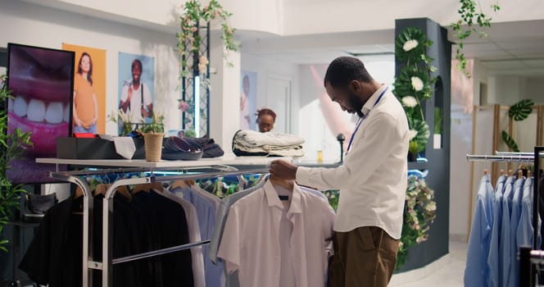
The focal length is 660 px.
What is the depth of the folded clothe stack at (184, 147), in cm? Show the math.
Opposite edges: (161, 149), (202, 149)
Real span ~ 19.6 cm
Span in pixels = 202 - 161 = 41 px
Distance from the camera = focal length * real span / span in pixels = 660 * 19.6 / 41 = 315.5 cm
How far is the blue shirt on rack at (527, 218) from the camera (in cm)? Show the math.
Opposite edges: (529, 179), (529, 246)
Real span ~ 35.5 cm
Span in pixels = 246 - 179 = 67 px
Distance from the camera = focal length * real span / span in pixels = 660 * 35.5 / 67 = 349.7 cm
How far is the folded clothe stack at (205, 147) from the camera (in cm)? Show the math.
Opposite edges: (184, 138), (223, 154)
Real span ~ 22.7 cm
Span in pixels = sqrt((223 - 184)**2 + (154 - 138)**2) = 42 px
Distance from the camera = focal length * real span / span in pixels = 660 * 22.7 / 42 = 356.7 cm
